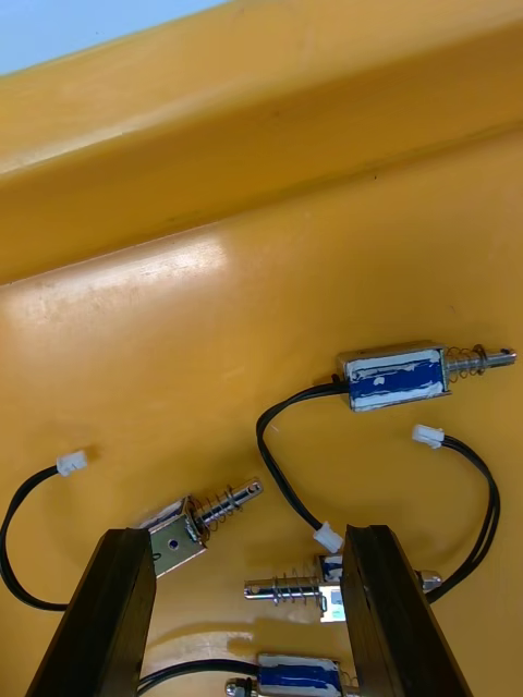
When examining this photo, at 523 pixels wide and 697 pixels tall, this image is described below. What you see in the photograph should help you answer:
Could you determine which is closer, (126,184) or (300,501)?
(126,184)

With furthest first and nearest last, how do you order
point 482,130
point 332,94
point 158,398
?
point 158,398, point 482,130, point 332,94

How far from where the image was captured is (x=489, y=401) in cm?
13.6

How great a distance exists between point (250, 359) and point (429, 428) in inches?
2.37

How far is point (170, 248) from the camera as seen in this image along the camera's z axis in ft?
0.435

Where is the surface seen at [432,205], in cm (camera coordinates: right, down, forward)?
(5.5, -4.0, 12.9)

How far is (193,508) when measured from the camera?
0.137 metres

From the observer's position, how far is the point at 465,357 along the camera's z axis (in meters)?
0.128

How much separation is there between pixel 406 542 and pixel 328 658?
50 millimetres

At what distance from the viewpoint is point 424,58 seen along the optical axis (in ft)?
0.220

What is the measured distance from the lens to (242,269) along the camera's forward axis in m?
0.133

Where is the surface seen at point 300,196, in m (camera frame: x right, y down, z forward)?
(0.015, -0.042, 0.128)

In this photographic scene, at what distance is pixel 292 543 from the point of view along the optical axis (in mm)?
143

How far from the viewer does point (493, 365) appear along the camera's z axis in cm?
12.7

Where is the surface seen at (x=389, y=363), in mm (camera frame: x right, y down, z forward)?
(40, 7, 122)

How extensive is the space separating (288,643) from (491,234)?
15.1 centimetres

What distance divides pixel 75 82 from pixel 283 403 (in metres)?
0.092

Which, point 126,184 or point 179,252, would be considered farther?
point 179,252

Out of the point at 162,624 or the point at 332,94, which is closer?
the point at 332,94

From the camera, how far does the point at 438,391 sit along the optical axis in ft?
0.405

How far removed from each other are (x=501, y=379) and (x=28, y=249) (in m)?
0.142

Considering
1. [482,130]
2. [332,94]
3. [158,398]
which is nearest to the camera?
[332,94]

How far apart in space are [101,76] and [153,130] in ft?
0.034
